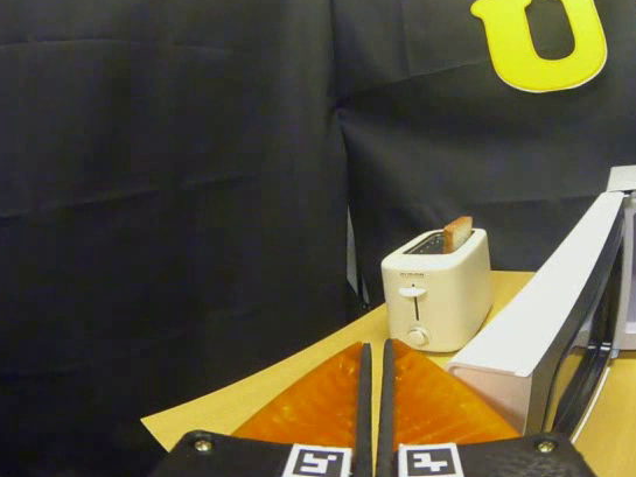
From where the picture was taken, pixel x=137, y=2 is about 645 mm away.
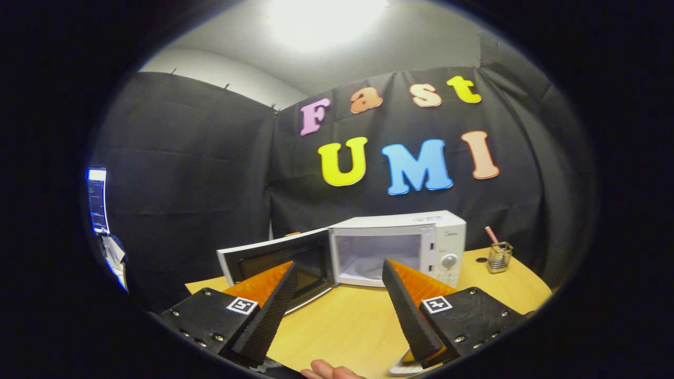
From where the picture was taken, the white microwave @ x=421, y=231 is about 398 mm away.
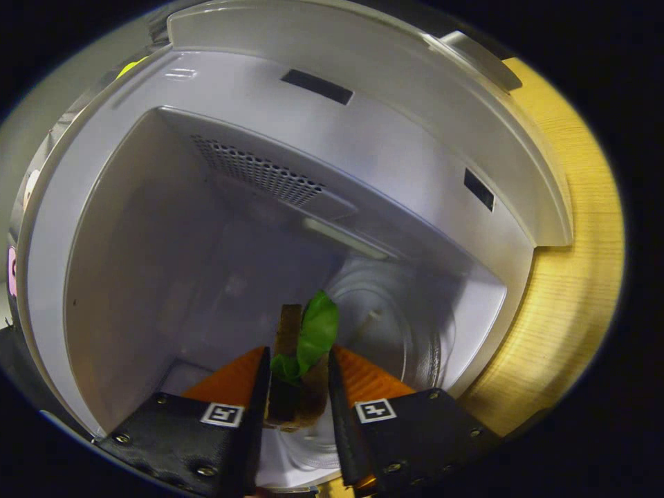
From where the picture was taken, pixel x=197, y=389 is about 65 mm away.
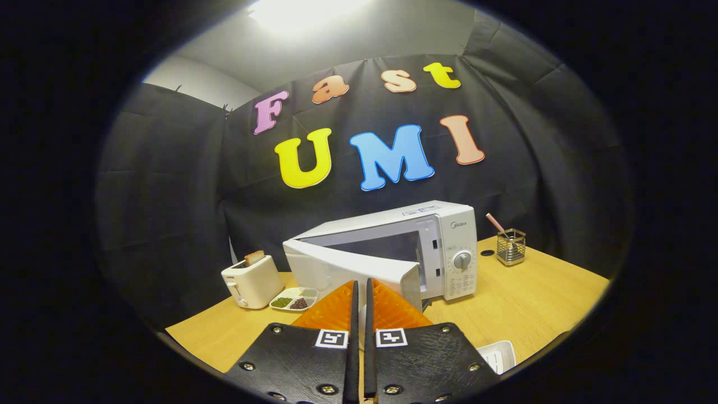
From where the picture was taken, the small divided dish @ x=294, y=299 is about 481 mm away.
